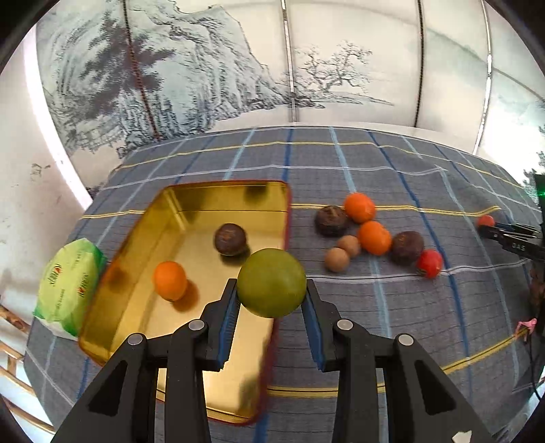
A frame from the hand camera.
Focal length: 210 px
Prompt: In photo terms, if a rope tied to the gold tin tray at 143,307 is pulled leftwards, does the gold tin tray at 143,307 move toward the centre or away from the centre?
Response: Away from the centre

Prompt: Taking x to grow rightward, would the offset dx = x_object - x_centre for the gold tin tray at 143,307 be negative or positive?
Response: Negative

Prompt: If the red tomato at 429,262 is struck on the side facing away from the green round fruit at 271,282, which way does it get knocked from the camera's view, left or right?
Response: Left

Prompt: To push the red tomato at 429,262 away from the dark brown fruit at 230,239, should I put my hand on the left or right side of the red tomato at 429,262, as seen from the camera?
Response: Left

